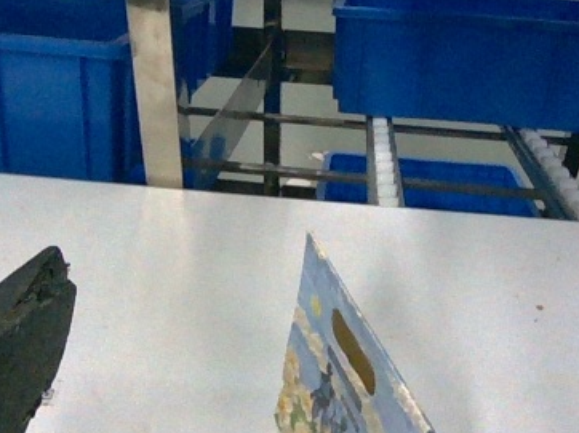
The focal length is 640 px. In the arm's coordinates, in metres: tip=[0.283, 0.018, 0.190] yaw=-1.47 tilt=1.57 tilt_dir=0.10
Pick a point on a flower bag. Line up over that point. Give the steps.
Flower bag: pixel (351, 408)
Where the gripper would land: below the image
Gap right in the image ≈ 0.022 m
Gap up in the image ≈ 0.125 m
Image right, in the arm's axes = (cos(yaw), sin(yaw)) = (cos(-1.47), sin(-1.47)) = (0.101, -0.995)
Image up, in the arm's axes = (-sin(yaw), cos(yaw)) = (0.995, 0.101)
Move = gap right · image right + gap up · image up = 0.022 · (0.101, -0.995) + 0.125 · (0.995, 0.101) = (0.127, -0.009) m
New position = tip + move = (0.283, 0.018) + (0.127, -0.009) = (0.410, 0.009) m
Length of the move = √(0.127² + (-0.009)²) = 0.127 m
Lined up to begin with (within 0.02 m)? 0.127 ≥ 0.02, so no
